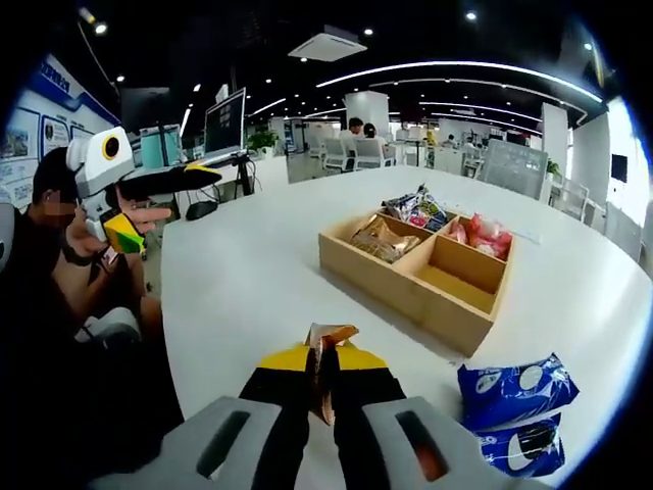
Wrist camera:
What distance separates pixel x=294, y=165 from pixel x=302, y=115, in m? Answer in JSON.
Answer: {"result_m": 1.658}
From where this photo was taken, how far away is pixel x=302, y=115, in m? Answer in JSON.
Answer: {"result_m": 5.109}
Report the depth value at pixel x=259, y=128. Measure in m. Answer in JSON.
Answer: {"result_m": 5.193}
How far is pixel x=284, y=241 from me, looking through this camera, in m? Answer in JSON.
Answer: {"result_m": 0.344}
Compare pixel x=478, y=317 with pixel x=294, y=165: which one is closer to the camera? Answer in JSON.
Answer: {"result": "pixel x=478, y=317"}
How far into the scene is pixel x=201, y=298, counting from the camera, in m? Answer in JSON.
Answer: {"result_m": 0.228}
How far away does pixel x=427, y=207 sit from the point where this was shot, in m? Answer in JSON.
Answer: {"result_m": 0.286}
